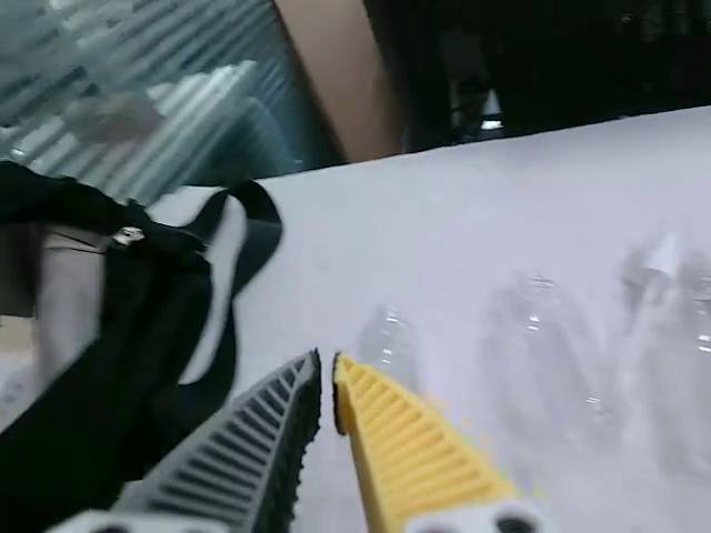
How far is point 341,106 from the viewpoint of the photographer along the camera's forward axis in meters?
1.353

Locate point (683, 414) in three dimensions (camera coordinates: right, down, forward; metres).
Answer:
(0.179, 0.080, 0.274)

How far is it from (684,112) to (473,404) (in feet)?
1.192

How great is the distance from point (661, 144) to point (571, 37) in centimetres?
20.7

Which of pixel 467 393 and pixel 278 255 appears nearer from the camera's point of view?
pixel 467 393

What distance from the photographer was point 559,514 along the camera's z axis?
10.16 inches

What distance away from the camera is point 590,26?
562mm

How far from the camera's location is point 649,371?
0.299 metres

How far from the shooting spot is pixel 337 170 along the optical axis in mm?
607

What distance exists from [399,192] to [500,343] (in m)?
0.229

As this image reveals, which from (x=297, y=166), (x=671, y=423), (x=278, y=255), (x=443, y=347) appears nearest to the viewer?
(x=671, y=423)

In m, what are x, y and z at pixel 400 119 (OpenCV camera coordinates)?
(0.145, -0.495, 1.671)

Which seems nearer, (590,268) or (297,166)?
(590,268)

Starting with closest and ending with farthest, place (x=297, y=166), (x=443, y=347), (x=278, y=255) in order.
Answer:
(x=443, y=347)
(x=278, y=255)
(x=297, y=166)

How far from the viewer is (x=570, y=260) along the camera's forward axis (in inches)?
15.07

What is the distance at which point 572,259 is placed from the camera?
383 millimetres

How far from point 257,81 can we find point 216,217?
685mm

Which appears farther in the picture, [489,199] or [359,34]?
[359,34]

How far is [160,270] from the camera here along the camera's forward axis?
434 millimetres

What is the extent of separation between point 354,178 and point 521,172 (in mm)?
186

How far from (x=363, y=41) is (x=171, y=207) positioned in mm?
1031

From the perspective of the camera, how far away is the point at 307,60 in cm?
121.4

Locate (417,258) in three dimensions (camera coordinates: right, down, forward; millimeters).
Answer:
(53, -9, 443)
